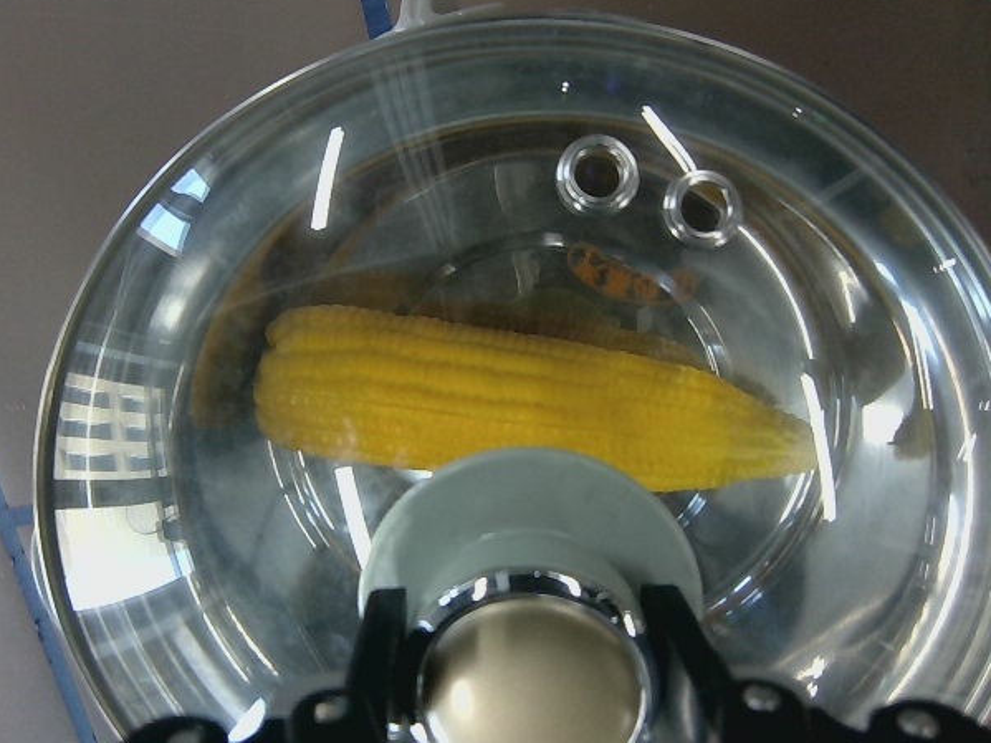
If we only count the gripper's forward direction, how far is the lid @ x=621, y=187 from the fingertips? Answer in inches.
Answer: 2.8 in more.
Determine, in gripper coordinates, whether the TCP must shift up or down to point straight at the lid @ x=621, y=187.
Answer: Move the gripper up.
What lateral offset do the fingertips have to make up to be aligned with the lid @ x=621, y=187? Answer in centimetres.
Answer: Just about 3.3 cm right.
